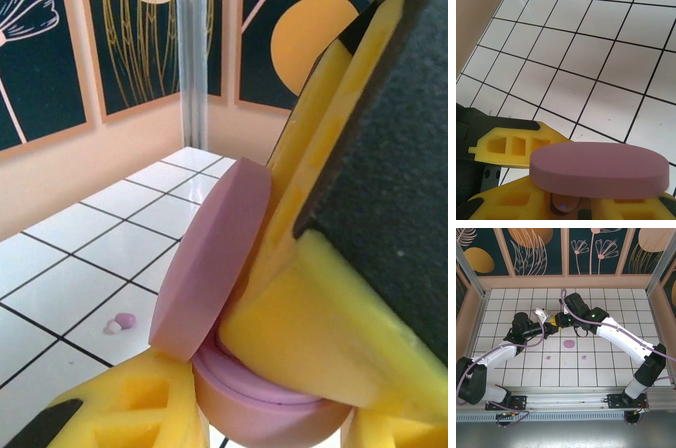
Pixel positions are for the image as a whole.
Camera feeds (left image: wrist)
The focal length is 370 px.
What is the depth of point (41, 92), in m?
0.502
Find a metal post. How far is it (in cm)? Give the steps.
Location: (192, 75)
Edges: (179, 75), (207, 75)
Span in the image = 207 - 179 = 28 px
Actual span ≈ 5.8 cm
Distance = focal length × actual span / span in the image = 370 × 5.8 / 28 = 76.6 cm
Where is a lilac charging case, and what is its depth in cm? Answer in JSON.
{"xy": [264, 410], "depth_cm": 6.6}
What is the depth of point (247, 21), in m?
0.693
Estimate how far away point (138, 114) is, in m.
0.687
